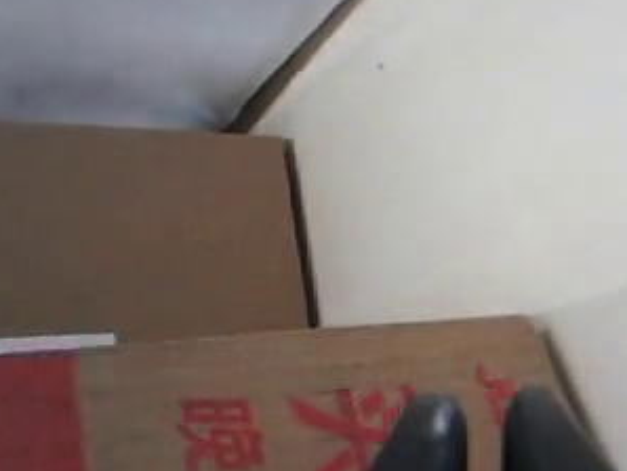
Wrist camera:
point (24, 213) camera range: 40 cm
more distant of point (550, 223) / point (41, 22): point (41, 22)
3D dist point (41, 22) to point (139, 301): 11 cm
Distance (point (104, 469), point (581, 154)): 16 cm
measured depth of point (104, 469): 21 cm
